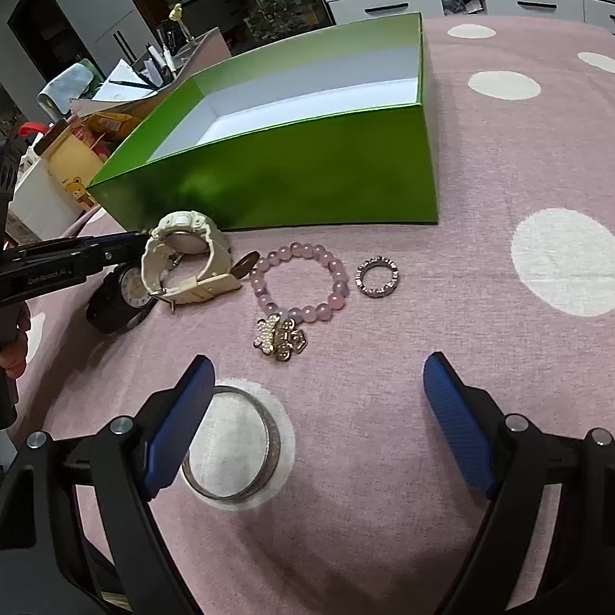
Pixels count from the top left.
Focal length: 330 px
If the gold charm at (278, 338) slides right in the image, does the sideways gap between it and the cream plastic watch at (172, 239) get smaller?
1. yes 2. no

2

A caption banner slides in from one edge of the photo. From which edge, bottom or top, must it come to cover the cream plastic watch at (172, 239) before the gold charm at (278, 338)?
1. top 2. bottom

1

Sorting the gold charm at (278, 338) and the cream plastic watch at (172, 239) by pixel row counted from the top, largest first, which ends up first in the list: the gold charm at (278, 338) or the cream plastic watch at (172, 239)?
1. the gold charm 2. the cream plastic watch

1

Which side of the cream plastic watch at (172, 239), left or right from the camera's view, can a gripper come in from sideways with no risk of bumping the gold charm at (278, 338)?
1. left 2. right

1

